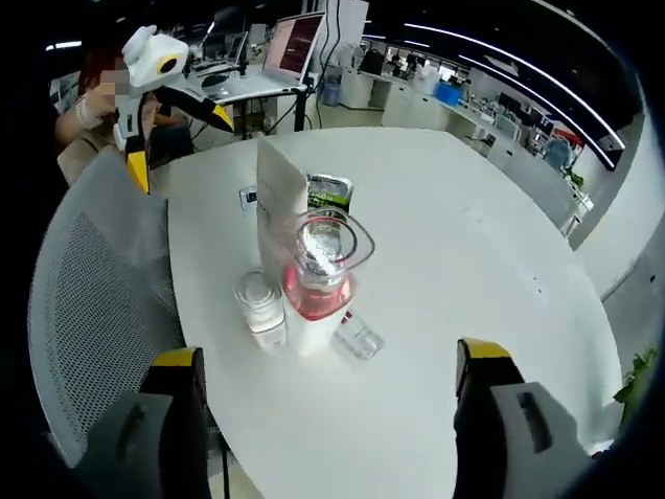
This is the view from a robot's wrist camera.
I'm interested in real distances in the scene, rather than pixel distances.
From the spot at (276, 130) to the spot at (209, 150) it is 1.659 m.
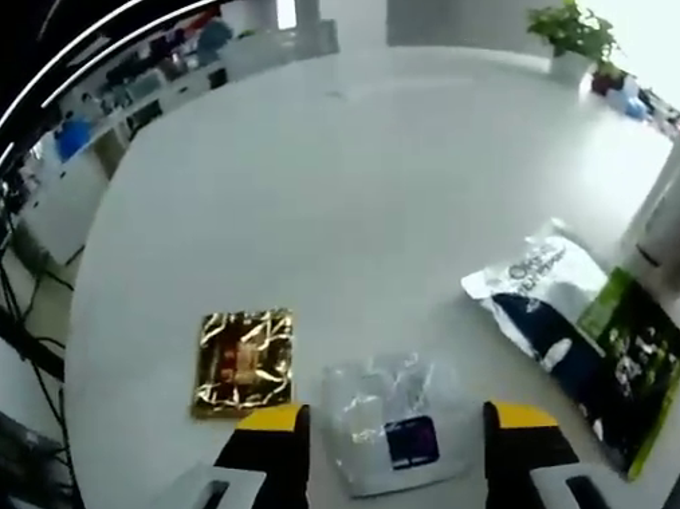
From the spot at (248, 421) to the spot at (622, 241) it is 0.287 m.
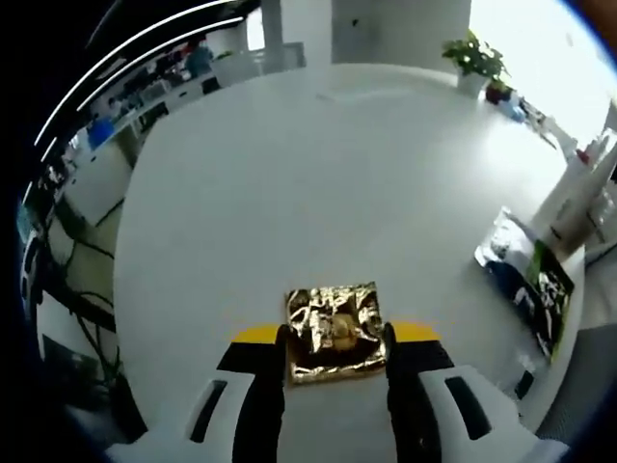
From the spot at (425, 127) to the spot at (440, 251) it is 0.251 m.
